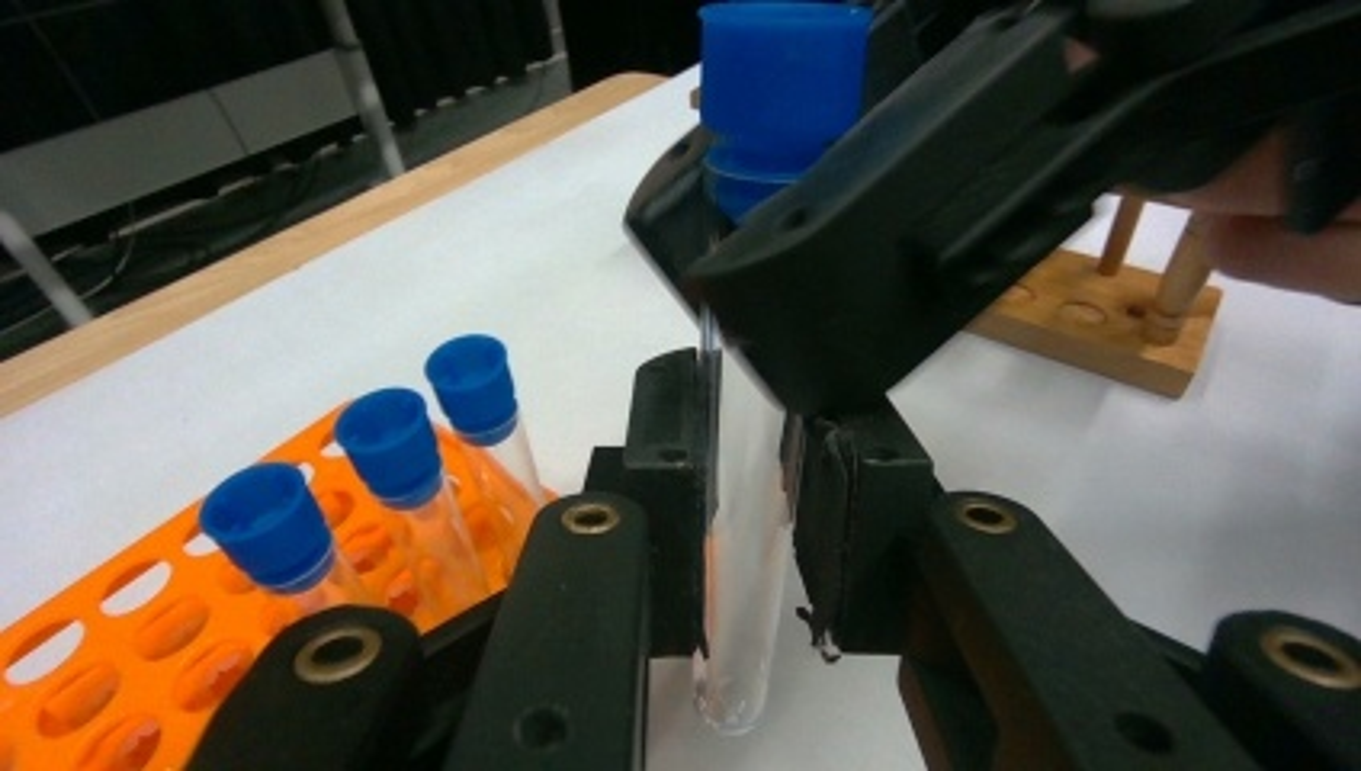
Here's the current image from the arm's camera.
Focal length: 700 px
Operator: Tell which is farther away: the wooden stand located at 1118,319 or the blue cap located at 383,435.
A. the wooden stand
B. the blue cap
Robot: A.
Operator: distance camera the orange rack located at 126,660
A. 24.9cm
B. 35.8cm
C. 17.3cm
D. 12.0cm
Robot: C.
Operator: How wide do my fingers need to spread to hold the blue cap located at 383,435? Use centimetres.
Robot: 1.4cm.
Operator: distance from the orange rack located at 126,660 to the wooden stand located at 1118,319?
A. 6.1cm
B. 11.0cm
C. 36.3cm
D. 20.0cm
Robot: C.
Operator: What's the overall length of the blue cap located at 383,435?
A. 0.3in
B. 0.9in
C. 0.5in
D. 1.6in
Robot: B.
